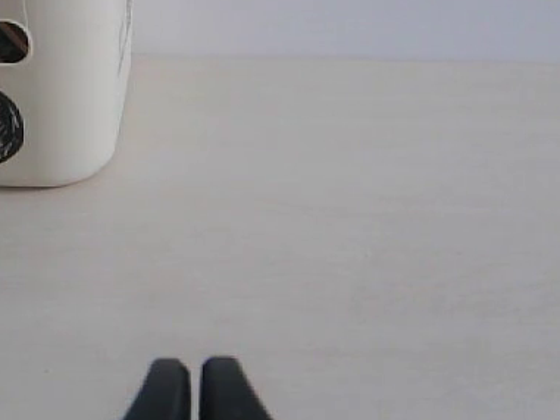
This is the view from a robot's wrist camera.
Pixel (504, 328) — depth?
Maybe 40.5 cm.
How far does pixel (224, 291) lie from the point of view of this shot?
Around 40.7 cm.
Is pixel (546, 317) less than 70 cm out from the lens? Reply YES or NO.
YES
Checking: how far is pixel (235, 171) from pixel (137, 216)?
It comes to 8.7 cm.
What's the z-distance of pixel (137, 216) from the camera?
Looks like 45.7 cm.
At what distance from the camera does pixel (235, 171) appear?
51.2 cm, roughly.
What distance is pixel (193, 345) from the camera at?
36.9 cm.
